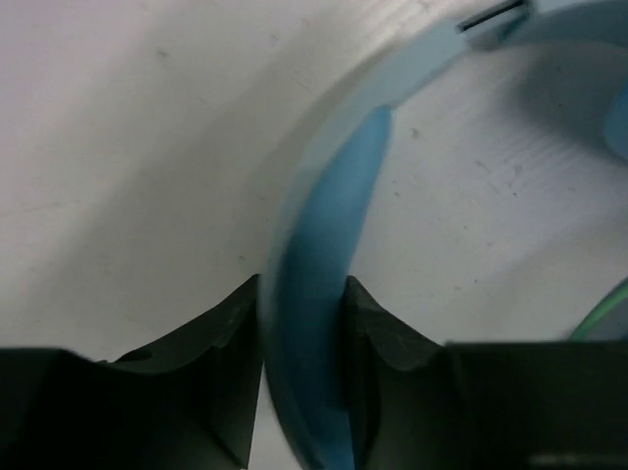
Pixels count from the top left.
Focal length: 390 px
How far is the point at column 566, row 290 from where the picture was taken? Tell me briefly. In this image, the depth of the point at column 566, row 290 is roughly 15.4 cm.
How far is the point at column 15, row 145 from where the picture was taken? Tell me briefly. In this image, the depth of the point at column 15, row 145 is roughly 13.2 cm.
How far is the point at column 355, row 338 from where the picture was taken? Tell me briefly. In this image, the depth of the point at column 355, row 338 is roughly 8.4 cm.
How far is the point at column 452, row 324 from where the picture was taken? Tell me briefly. In this image, the depth of the point at column 452, row 324 is roughly 16.1 cm.
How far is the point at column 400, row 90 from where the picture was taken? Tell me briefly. In this image, the depth of the point at column 400, row 90 is roughly 11.2 cm.
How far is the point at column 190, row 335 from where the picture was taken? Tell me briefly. In this image, the depth of the point at column 190, row 335 is roughly 8.8 cm.
